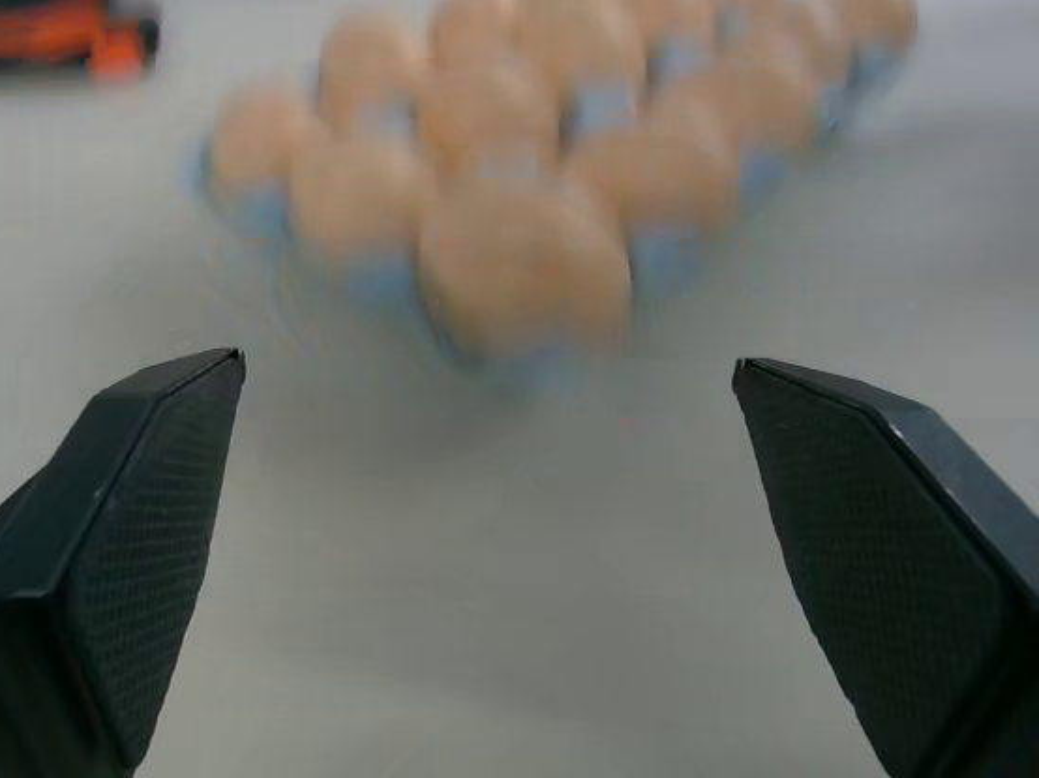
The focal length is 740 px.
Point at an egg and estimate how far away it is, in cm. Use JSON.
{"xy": [524, 267], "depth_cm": 16.8}
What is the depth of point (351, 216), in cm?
18.1
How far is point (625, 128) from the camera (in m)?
0.202
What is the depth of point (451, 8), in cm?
25.0
